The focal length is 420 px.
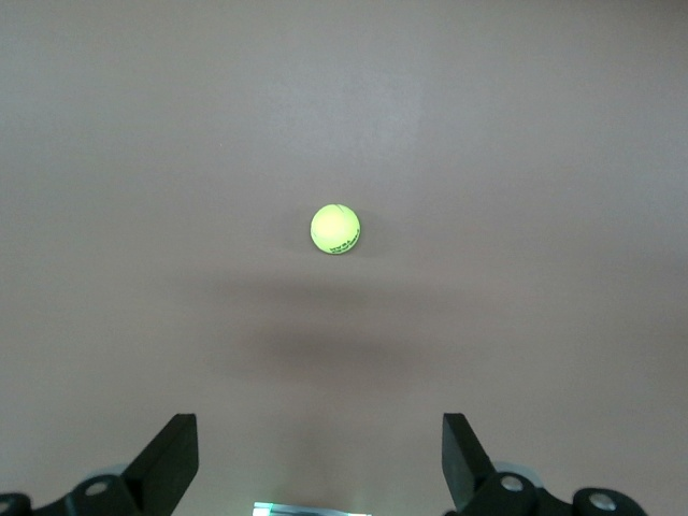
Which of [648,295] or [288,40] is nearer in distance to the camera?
[288,40]

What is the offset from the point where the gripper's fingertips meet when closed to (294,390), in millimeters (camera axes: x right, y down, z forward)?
(-71, 134, 472)

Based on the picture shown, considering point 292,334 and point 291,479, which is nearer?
point 292,334

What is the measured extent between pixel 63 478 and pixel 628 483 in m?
0.906

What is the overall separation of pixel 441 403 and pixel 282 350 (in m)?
0.256

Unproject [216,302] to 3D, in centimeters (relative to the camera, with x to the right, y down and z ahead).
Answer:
(-19.3, 5.9, 61.3)

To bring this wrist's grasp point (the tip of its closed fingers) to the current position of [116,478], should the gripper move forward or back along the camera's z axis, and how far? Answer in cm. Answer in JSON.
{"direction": "back", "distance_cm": 5.8}

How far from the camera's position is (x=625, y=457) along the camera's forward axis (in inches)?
25.50

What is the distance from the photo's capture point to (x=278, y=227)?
592mm

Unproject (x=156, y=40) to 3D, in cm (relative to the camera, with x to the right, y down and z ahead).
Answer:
(-25.4, -29.6, 54.9)

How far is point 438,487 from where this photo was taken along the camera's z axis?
66.3 centimetres

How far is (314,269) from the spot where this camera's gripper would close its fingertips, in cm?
44.3

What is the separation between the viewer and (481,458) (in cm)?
11.7

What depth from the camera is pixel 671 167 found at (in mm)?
569

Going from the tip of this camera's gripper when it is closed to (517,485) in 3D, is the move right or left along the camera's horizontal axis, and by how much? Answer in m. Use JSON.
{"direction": "right", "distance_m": 0.052}

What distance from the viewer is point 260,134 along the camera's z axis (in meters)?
0.570

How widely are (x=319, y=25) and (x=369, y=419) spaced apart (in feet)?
1.863

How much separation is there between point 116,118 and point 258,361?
398 millimetres

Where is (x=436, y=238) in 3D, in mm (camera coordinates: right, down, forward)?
(127, -35, 592)

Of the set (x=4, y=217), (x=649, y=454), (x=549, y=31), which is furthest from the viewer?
(x=649, y=454)

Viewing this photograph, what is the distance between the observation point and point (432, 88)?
0.555 metres

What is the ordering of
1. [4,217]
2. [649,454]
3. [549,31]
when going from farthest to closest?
[649,454], [4,217], [549,31]

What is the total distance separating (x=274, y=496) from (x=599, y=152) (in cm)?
71.2

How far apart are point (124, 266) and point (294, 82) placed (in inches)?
14.10

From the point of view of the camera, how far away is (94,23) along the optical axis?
54.7cm

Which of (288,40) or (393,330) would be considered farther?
(393,330)

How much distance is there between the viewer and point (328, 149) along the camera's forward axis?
0.572 metres
